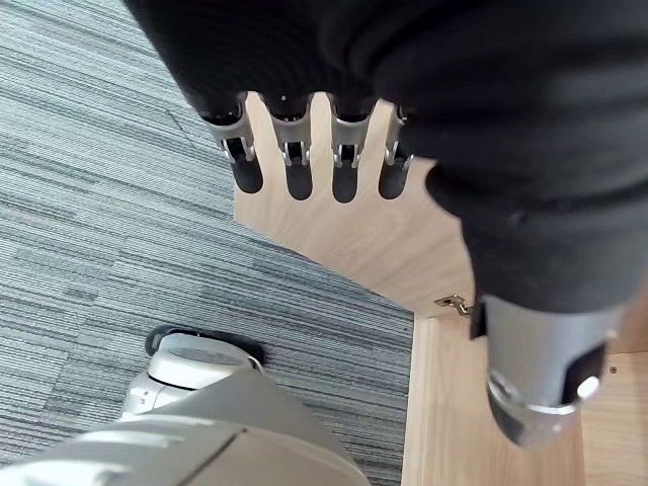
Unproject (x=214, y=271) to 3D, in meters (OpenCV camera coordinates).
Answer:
(-0.222, 0.036, 0.573)

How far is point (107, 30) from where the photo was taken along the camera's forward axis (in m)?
0.685

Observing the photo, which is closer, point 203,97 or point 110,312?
point 203,97

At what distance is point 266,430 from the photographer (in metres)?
0.134

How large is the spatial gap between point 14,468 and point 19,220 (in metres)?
0.608

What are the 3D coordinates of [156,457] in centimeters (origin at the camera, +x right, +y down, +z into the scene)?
(-5.6, 6.4, 9.7)

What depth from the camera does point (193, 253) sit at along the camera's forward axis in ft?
1.884

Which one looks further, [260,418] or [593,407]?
[593,407]

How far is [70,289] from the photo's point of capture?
1.629 ft

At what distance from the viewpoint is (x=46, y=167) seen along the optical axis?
54.9cm

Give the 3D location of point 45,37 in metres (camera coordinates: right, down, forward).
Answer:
(-0.606, -0.450, 0.634)

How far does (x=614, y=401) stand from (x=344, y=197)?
0.713 meters

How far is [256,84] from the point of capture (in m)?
0.070

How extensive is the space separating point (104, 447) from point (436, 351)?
562mm

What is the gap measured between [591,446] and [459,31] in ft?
2.666

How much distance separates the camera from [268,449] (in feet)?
0.393

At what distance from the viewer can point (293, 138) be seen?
137mm

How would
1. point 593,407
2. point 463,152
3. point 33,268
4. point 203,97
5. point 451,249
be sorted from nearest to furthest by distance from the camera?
1. point 463,152
2. point 203,97
3. point 451,249
4. point 33,268
5. point 593,407

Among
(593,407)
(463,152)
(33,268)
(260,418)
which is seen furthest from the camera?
(593,407)

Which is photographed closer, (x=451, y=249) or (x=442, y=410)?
(x=451, y=249)

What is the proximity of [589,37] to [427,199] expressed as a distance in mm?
303

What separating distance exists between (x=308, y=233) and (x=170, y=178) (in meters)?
0.326

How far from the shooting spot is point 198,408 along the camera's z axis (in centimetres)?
14.3
